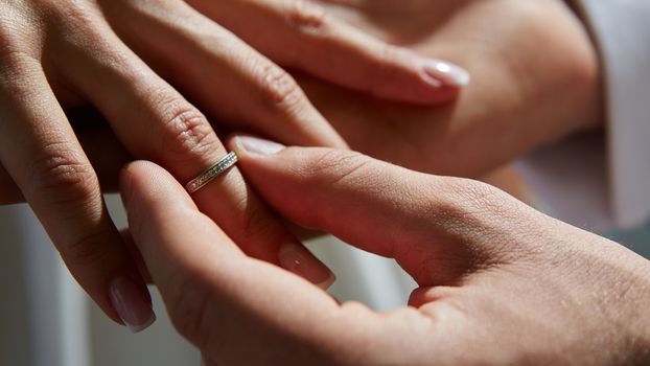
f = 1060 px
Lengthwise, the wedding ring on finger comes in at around 0.7 in.
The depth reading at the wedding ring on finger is 12.4 in.
